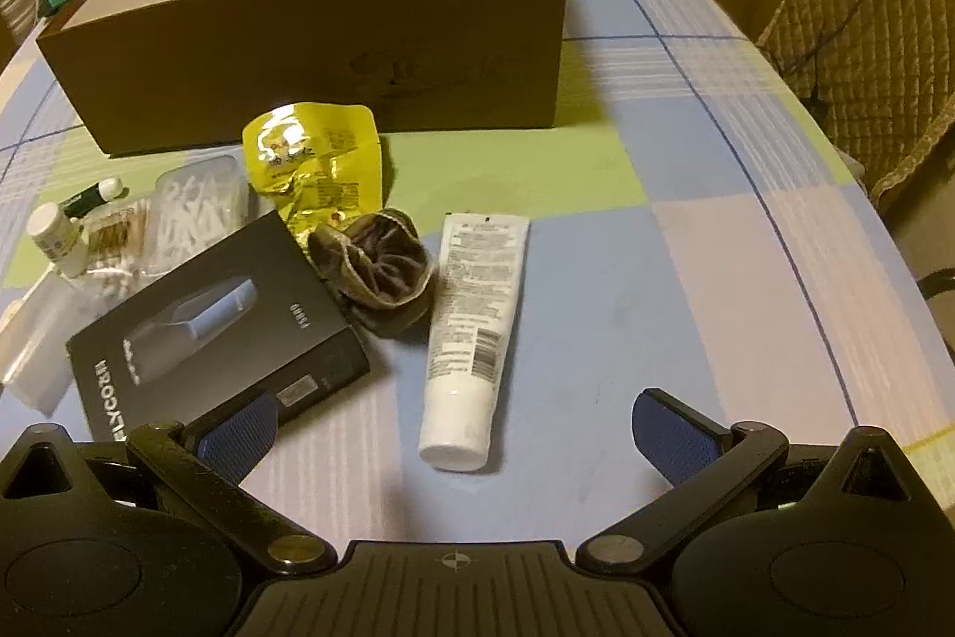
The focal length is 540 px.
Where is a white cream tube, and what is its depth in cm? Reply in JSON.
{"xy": [482, 249], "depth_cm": 28.0}
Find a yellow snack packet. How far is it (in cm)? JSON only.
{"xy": [312, 158], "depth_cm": 29.9}
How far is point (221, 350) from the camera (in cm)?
21.1
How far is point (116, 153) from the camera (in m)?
0.360
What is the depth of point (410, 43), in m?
0.289
